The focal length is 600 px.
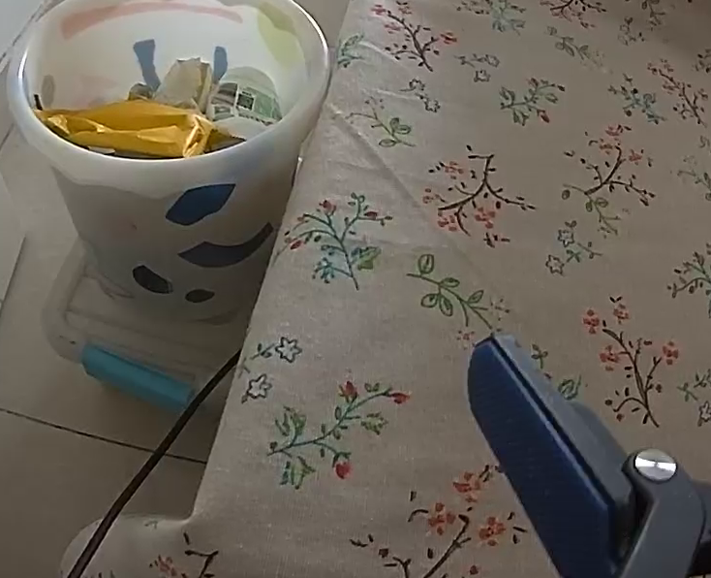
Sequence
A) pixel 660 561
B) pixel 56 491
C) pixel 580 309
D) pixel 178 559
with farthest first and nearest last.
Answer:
pixel 56 491 → pixel 580 309 → pixel 178 559 → pixel 660 561

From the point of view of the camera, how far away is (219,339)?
0.425 meters

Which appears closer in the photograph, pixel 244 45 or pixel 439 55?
pixel 439 55

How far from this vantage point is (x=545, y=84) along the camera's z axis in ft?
1.083

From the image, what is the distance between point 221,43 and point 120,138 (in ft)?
0.490

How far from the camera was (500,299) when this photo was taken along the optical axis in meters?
0.250

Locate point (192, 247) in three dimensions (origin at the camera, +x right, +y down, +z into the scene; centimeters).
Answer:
(-9.4, -2.3, 33.7)

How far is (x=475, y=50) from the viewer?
33.3 cm

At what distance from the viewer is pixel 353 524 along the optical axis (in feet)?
0.637

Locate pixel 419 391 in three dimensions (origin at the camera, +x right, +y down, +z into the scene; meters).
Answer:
(0.025, 0.039, 0.223)

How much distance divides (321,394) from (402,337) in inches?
1.56

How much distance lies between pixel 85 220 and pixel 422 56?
0.219 m

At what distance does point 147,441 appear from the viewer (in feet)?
1.630

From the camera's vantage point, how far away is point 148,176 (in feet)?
0.860

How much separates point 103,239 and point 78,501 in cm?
26.7

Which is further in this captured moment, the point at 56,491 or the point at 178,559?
the point at 56,491

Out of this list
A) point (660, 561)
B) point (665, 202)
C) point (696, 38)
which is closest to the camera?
point (660, 561)

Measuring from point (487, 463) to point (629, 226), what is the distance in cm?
14.8

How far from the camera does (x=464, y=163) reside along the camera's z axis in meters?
0.286

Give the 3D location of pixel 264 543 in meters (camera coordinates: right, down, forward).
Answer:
(-0.026, 0.086, 0.186)

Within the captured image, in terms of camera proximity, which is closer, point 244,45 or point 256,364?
point 256,364

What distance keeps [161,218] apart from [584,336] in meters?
0.219

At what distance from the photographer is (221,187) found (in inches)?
11.55
